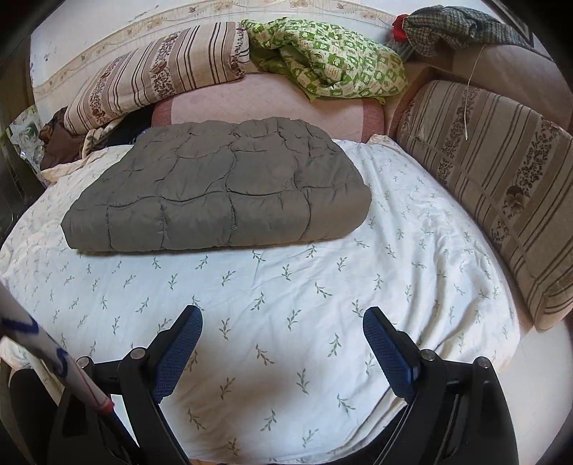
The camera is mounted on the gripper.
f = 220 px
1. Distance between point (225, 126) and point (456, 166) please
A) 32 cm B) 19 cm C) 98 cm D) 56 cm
D) 56 cm
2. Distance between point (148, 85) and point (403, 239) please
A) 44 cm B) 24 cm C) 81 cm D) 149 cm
C) 81 cm
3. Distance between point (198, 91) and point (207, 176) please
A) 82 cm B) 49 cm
B) 49 cm
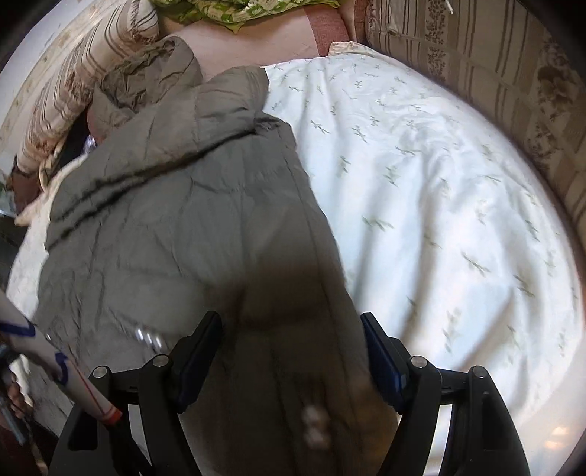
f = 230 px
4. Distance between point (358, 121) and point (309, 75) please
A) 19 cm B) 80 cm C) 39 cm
A) 19 cm
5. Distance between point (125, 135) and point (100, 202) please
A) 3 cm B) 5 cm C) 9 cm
C) 9 cm
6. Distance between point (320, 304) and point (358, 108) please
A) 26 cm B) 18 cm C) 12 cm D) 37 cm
A) 26 cm
